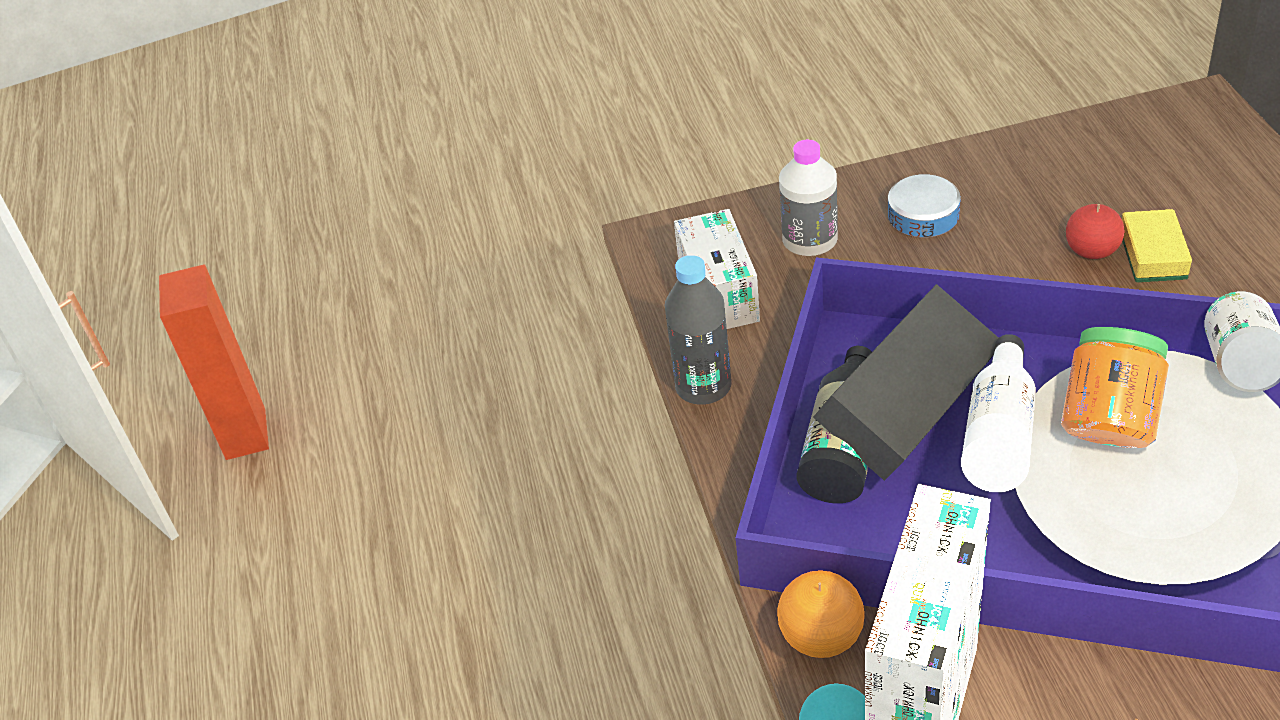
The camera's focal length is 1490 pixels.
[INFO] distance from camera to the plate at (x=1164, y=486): 1.4 m
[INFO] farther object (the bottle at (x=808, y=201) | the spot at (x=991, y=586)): the bottle at (x=808, y=201)
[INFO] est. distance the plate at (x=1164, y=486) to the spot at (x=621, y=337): 1.5 m
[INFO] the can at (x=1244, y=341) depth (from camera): 1.4 m
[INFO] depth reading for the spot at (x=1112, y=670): 1.3 m
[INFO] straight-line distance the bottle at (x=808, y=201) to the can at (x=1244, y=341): 0.5 m
